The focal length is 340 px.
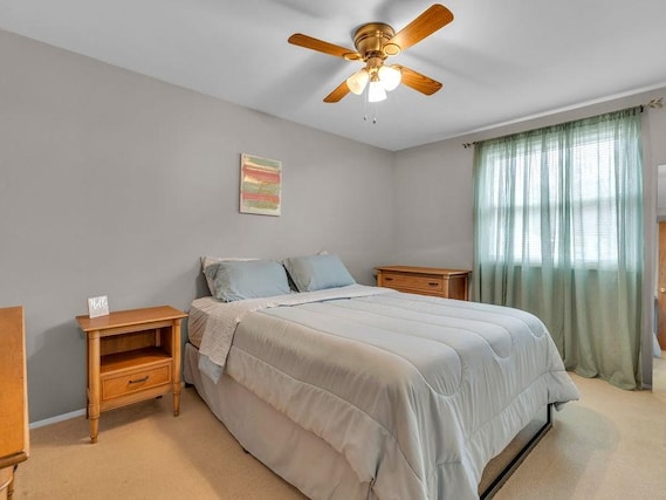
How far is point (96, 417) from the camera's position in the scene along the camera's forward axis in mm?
2007

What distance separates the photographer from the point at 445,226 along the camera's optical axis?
4104 millimetres

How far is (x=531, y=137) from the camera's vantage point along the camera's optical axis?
337 cm

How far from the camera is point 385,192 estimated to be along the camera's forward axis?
4572mm

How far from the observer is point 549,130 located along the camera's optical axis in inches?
128

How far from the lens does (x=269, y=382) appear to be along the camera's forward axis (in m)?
1.76

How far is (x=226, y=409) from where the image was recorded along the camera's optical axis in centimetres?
217

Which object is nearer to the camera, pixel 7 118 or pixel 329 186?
pixel 7 118

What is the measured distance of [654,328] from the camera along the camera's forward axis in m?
2.79

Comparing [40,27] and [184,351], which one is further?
[184,351]

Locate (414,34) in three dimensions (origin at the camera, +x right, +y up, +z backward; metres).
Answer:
(0.42, 1.10, -1.75)

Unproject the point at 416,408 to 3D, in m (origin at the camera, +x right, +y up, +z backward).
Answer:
(0.30, -0.58, -1.25)

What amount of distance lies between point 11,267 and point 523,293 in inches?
161

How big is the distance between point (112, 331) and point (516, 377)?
92.2 inches

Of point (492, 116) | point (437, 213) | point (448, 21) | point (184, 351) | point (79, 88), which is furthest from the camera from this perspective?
point (437, 213)

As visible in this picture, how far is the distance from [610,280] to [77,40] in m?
4.38

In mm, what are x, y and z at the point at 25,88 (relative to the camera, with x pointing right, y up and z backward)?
(-1929, 1011, -2138)

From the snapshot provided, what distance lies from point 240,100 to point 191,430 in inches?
102

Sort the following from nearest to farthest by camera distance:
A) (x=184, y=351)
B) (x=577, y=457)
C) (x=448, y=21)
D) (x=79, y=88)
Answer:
(x=448, y=21), (x=577, y=457), (x=79, y=88), (x=184, y=351)

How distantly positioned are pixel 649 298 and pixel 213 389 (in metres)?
3.47

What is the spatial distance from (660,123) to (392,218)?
270 centimetres

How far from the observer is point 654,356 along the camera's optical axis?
9.14ft

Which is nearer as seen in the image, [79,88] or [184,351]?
[79,88]
